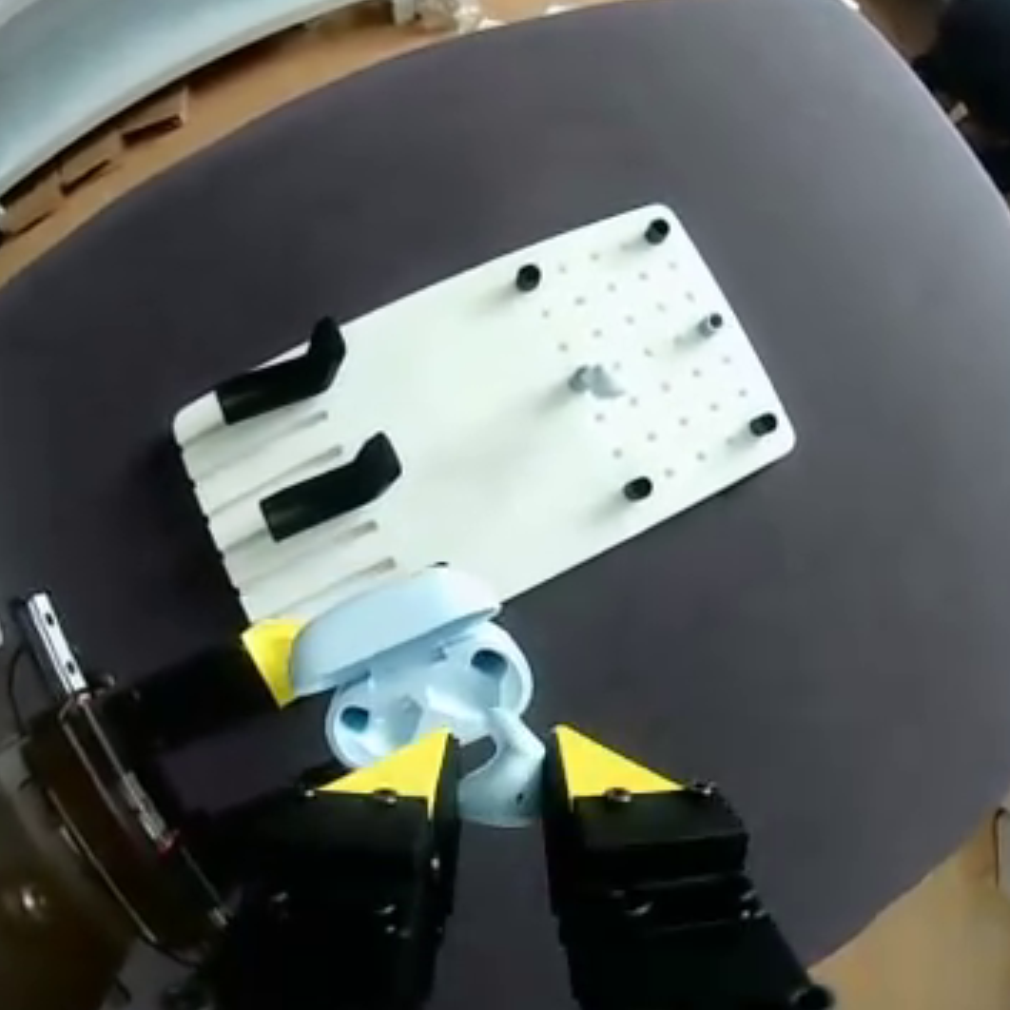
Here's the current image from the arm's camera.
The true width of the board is 15.8 cm.
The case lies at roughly 13.0 cm from the camera.
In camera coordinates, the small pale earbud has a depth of 10.3 cm.
